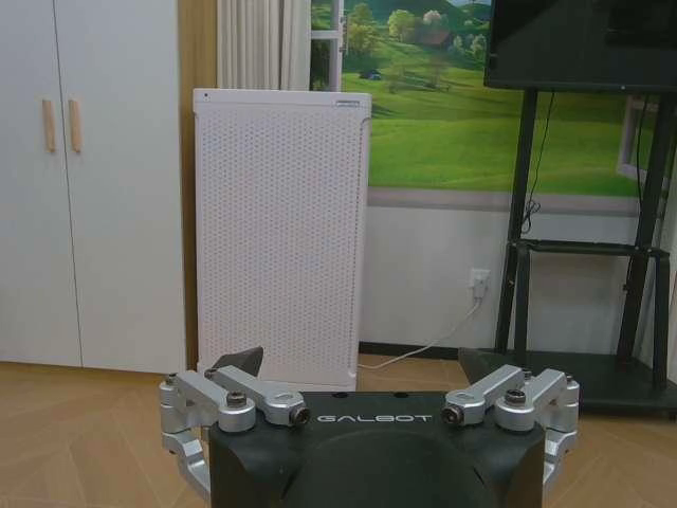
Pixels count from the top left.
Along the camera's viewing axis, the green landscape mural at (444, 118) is one hundred seventy-four centimetres out.
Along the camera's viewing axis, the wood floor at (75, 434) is one hundred twenty-six centimetres out.
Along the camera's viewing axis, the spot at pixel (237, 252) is one hundred thirty-eight centimetres out.
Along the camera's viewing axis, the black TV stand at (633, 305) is one hundred seventy-one centimetres out.
